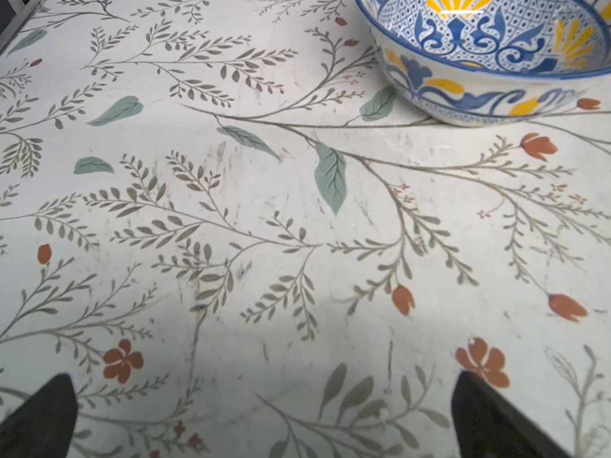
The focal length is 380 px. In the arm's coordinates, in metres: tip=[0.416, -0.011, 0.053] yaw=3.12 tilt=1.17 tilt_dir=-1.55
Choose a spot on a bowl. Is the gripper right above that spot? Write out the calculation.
Bowl: pixel (507, 13)
Spot straight below the gripper: (274, 423)
Gap right in the image ≈ 0.135 m
Gap up in the image ≈ 0.174 m
Image right, in the arm's axes = (cos(yaw), sin(yaw)) = (cos(3.12), sin(3.12)) = (-1.000, 0.022)
Image up, in the arm's axes = (-sin(yaw), cos(yaw)) = (-0.022, -1.000)
Move = gap right × image right + gap up × image up = 0.135 × (-1.000, 0.022) + 0.174 × (-0.022, -1.000) = (-0.139, -0.171) m
Target = tip + move = (0.416, -0.011) + (-0.139, -0.171) = (0.277, -0.182) m
Length of the move = √((-0.139)² + (-0.171)²) = 0.220 m
Lined up (within 0.02 m)? 0.220 ≥ 0.02, so no
